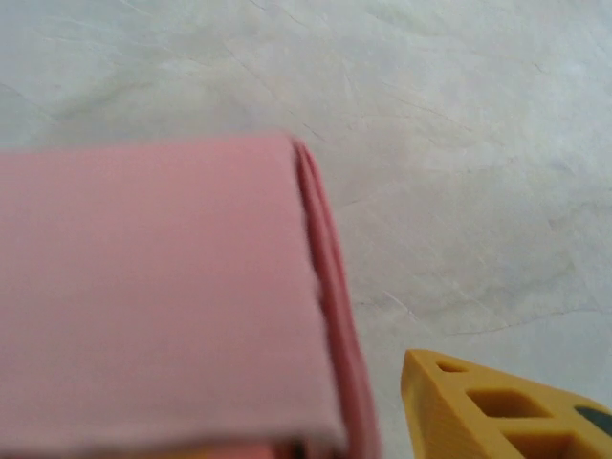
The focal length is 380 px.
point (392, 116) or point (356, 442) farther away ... point (392, 116)
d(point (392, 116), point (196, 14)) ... 10.3 centimetres
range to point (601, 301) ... 18.3 centimetres
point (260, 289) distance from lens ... 13.4 centimetres
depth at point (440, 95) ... 19.3 centimetres
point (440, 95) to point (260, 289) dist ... 13.8 centimetres
